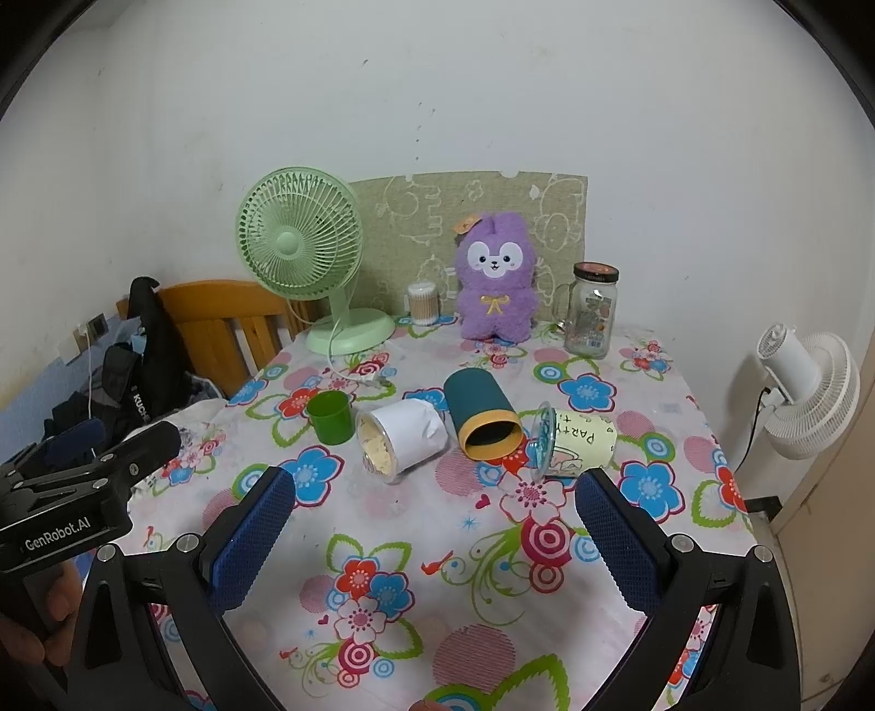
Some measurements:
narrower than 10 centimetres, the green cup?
yes
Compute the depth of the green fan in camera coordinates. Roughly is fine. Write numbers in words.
forty centimetres
